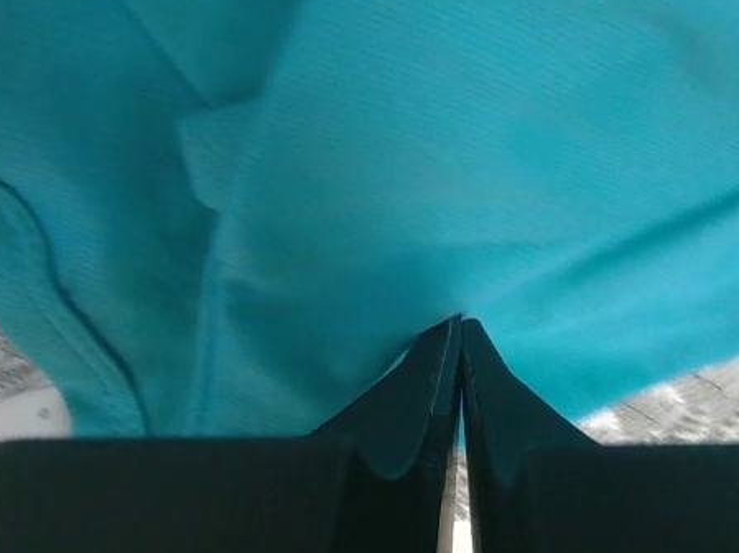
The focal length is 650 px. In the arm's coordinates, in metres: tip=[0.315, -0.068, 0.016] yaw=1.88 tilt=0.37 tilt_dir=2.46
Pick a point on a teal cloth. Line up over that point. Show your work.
Teal cloth: at (649, 112)
Going straight down, the gripper lands at: (456, 329)
Offset right in the picture: about 0.037 m
Offset up in the picture: about 0.051 m
Picture right, in the arm's axes = (cos(yaw), sin(yaw)) = (cos(1.88), sin(1.88)) = (-0.304, 0.953)
Picture up, in the arm's axes = (-sin(yaw), cos(yaw)) = (-0.953, -0.304)
Move = offset right * picture right + offset up * picture up = 0.037 * (-0.304, 0.953) + 0.051 * (-0.953, -0.304) = (-0.060, 0.020) m
New position = tip + move = (0.315, -0.068) + (-0.060, 0.020) = (0.255, -0.048) m
Length of the move = sqrt((-0.060)^2 + 0.020^2) = 0.063 m
Lined up already (within 0.02 m)? 0.063 >= 0.02, so no
